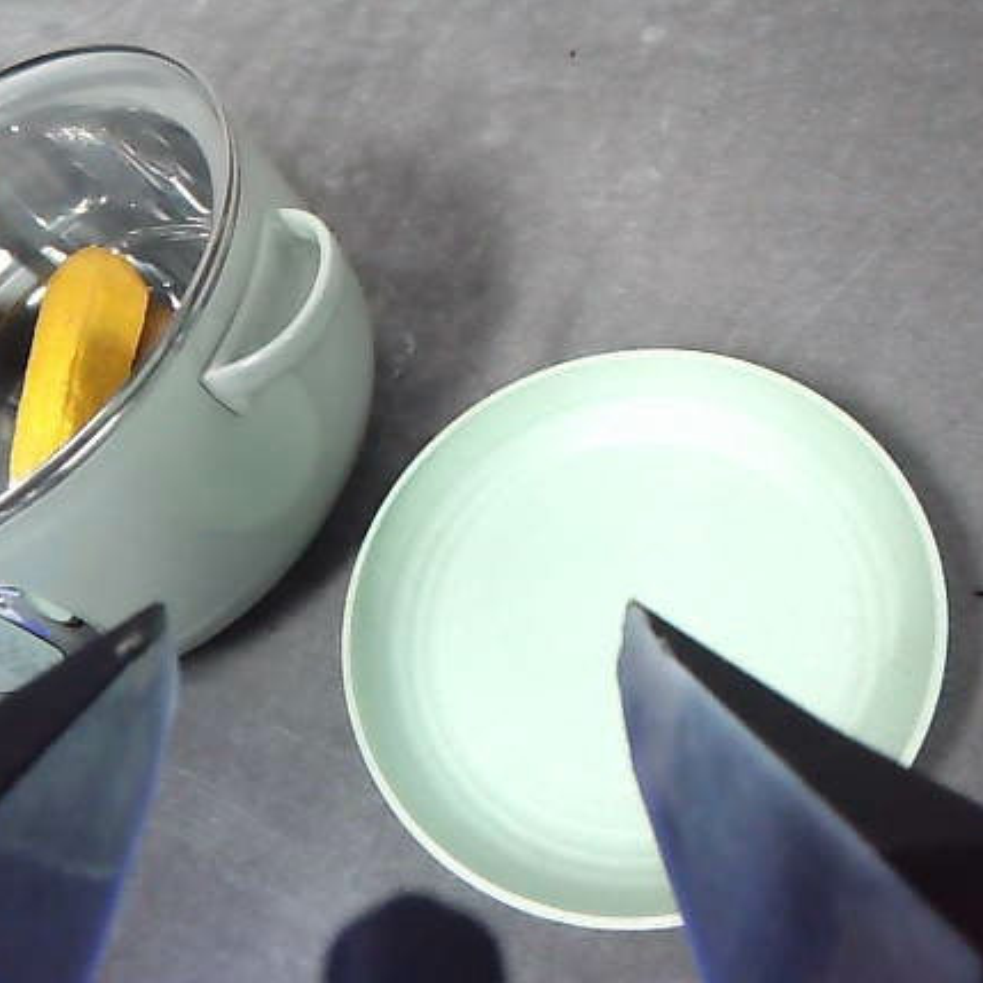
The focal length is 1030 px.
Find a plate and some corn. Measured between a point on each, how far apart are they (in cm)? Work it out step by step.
Plate: at (679, 480), depth ≈ 38.3 cm
Corn: at (92, 312), depth ≈ 44.4 cm
Difference across the image ≈ 24.5 cm
Depth difference = 44.4 - 38.3 = 6.1 cm
Distance = √(difference across the image² + depth difference²) = √(24.5² + 6.1²) = 25.2 cm
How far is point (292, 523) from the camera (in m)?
0.402
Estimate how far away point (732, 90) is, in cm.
47.3
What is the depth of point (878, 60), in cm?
44.8
